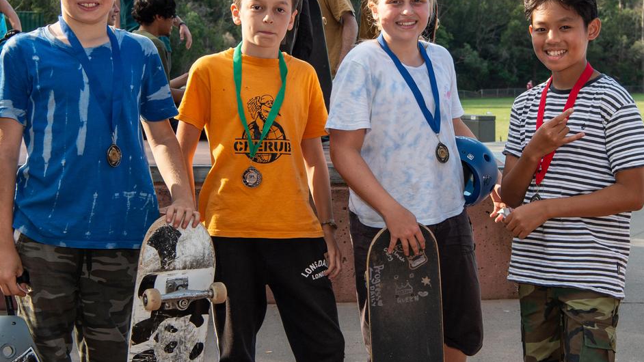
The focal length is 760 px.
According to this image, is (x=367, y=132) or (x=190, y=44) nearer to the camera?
(x=367, y=132)

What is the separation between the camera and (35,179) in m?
2.49

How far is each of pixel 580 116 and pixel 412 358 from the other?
1055mm

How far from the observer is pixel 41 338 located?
8.19ft

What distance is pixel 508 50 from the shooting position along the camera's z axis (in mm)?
71334

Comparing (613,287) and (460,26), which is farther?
(460,26)

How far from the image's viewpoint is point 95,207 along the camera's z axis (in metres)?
2.49

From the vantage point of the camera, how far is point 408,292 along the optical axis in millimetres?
2725

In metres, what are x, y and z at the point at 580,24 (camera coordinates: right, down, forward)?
(0.94, -0.57, 2.72)

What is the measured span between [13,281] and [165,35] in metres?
3.18

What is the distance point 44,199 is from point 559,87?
6.10 ft

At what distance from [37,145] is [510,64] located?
73.1 metres

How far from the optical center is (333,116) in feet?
8.88

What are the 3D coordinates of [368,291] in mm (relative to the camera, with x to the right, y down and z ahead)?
(167, 398, 2738)

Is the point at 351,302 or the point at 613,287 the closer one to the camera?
the point at 613,287

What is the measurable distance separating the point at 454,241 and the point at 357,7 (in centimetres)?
5614

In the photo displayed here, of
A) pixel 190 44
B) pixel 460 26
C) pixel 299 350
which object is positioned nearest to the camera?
pixel 299 350

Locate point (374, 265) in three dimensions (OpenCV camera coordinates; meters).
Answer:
(0.19, 0.30, 2.72)

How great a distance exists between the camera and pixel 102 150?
2504 mm

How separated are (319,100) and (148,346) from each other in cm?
112

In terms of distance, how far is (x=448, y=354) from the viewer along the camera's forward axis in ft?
9.75

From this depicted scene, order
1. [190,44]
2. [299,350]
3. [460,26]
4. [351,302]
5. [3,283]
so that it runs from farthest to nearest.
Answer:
[460,26]
[190,44]
[351,302]
[299,350]
[3,283]

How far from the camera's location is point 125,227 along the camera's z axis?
2.53 m
